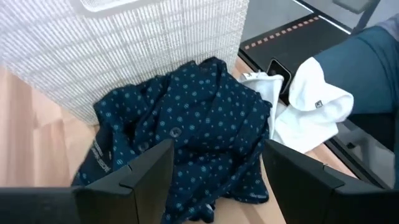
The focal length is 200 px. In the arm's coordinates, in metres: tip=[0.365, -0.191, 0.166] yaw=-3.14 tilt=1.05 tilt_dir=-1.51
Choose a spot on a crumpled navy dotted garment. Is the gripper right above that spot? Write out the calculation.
Crumpled navy dotted garment: at (194, 134)
Going straight down, the gripper lands at: (224, 217)
Offset right in the picture ≈ -0.025 m
Offset up in the picture ≈ 0.058 m
Picture right, in the arm's axes = (cos(yaw), sin(yaw)) = (cos(-3.14), sin(-3.14)) = (-1.000, -0.002)
Picture up, in the arm's axes = (-sin(yaw), cos(yaw)) = (0.002, -1.000)
Move = offset right · picture right + offset up · picture up = -0.025 · (-1.000, -0.002) + 0.058 · (0.002, -1.000) = (0.025, -0.058) m
New position = tip + move = (0.365, -0.191) + (0.025, -0.058) = (0.390, -0.249) m
Distance to move = √(0.025² + (-0.058)²) = 0.063 m
Lined up (within 0.02 m)? 0.063 ≥ 0.02, so no
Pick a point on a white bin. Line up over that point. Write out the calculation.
White bin: at (125, 50)
Going straight down, the gripper lands at: (224, 217)
Offset right in the picture ≈ -0.102 m
Offset up in the picture ≈ 0.149 m
Picture right, in the arm's axes = (cos(yaw), sin(yaw)) = (cos(-3.14), sin(-3.14)) = (-1.000, -0.002)
Picture up, in the arm's axes = (-sin(yaw), cos(yaw)) = (0.002, -1.000)
Move = offset right · picture right + offset up · picture up = -0.102 · (-1.000, -0.002) + 0.149 · (0.002, -1.000) = (0.102, -0.149) m
New position = tip + move = (0.365, -0.191) + (0.102, -0.149) = (0.467, -0.340) m
Distance to move = √(0.102² + (-0.149)²) = 0.181 m
Lined up before moving (within 0.02 m)? 0.181 ≥ 0.02, so no
